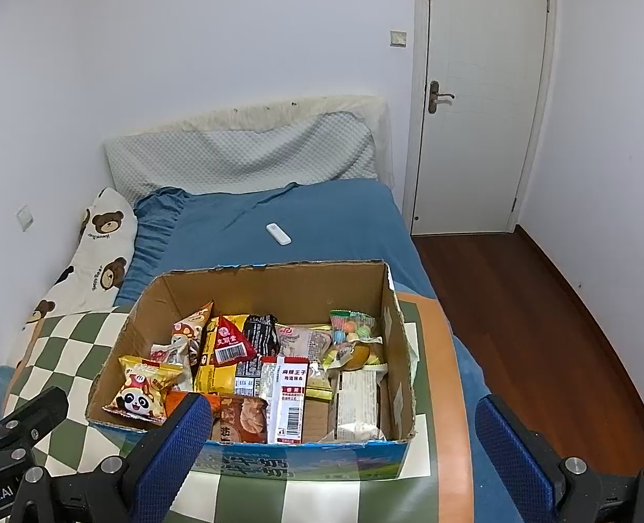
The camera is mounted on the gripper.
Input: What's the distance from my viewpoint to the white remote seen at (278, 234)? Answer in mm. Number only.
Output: 1262
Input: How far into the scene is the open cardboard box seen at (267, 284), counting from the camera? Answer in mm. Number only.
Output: 425
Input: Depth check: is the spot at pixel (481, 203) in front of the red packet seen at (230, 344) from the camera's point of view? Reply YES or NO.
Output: NO
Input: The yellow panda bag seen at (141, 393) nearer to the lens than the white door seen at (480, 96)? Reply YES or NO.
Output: YES
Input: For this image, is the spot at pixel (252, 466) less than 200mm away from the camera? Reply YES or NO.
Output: NO
